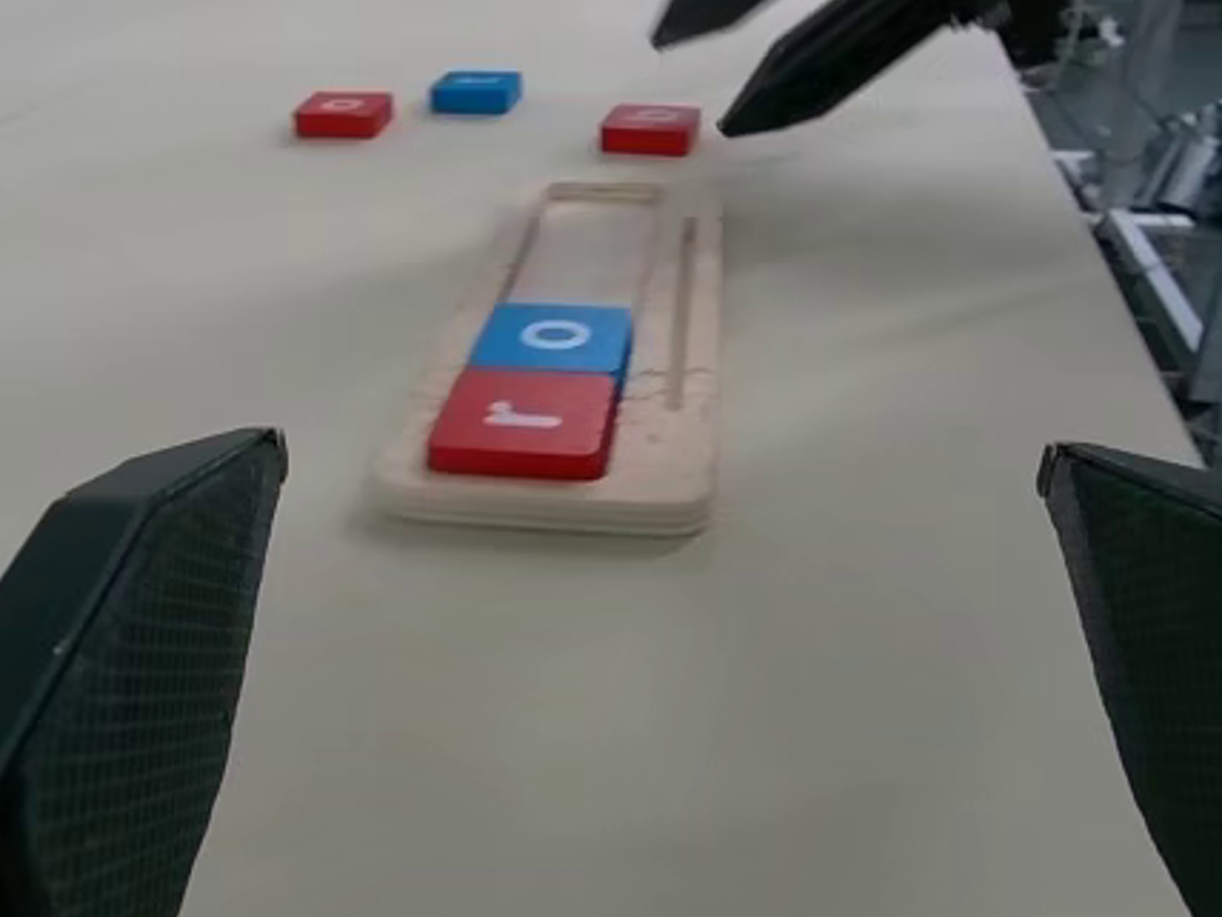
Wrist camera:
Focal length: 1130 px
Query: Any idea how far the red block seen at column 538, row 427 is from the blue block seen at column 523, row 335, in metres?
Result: 0.037 metres.
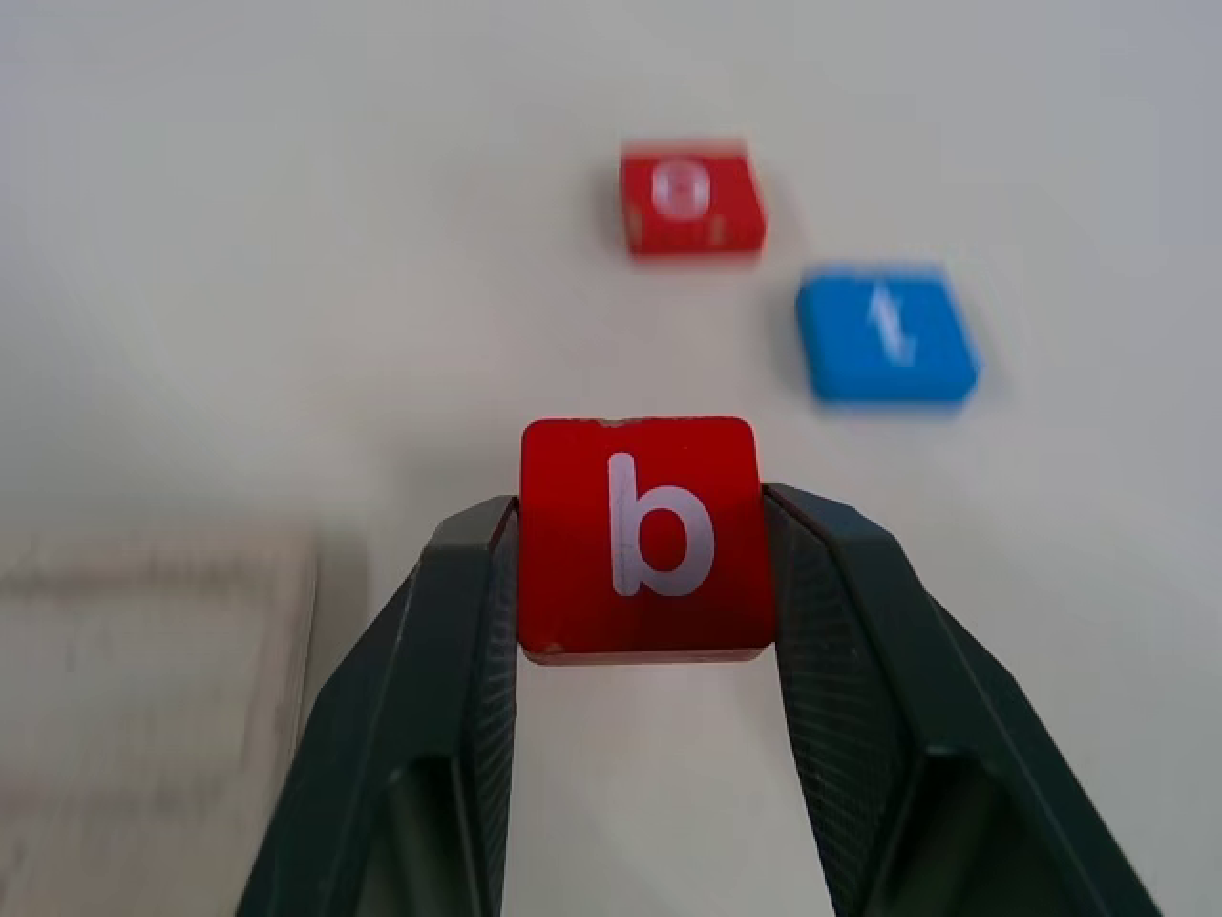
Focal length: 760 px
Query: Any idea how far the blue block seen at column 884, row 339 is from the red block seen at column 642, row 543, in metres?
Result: 0.090 metres.
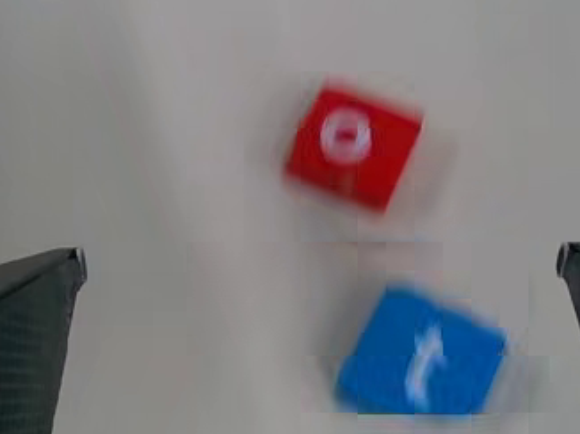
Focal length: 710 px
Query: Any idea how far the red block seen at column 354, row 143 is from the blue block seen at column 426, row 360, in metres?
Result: 0.068 metres.
